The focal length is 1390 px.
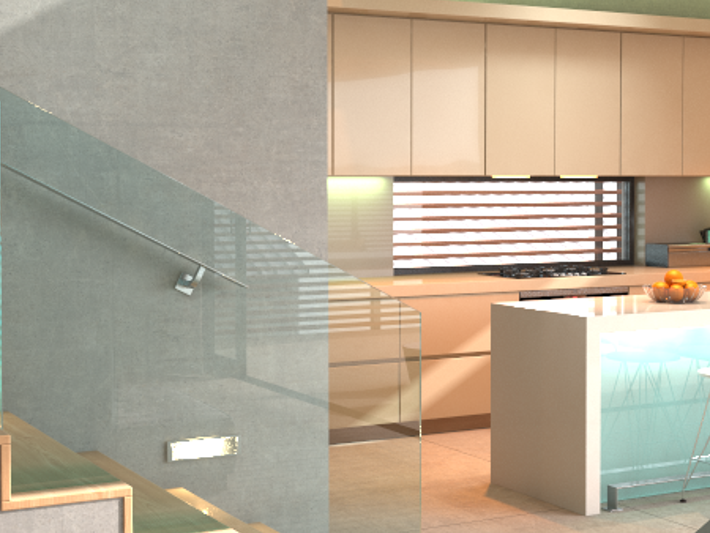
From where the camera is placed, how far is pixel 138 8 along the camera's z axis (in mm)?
5203

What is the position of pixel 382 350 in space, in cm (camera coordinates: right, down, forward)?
(9, 26, 424)

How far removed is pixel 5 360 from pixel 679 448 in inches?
155

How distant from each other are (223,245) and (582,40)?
213 inches

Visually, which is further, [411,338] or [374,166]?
[374,166]

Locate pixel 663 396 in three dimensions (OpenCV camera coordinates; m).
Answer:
(1.48, 0.62, 6.65)

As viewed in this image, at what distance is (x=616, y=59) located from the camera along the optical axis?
9.00 metres

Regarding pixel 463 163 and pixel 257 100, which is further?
pixel 463 163

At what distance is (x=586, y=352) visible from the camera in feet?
20.4

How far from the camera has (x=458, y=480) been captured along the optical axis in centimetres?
704

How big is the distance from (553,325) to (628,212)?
11.6ft

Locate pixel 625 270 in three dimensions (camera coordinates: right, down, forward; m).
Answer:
(1.81, 0.03, 9.25)

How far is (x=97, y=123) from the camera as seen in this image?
16.9ft

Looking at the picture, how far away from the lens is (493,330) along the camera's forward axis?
6916mm

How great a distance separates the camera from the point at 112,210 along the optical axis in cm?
384

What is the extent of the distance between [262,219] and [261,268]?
1446 mm

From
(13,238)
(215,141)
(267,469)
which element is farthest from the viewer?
(215,141)

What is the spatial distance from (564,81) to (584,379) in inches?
122

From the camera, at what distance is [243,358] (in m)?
4.04

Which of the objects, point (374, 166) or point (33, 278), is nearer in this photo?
point (33, 278)

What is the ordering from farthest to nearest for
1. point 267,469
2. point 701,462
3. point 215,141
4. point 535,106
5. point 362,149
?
point 535,106
point 362,149
point 701,462
point 215,141
point 267,469

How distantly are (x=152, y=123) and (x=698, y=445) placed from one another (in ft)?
10.5

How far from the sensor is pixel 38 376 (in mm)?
3774
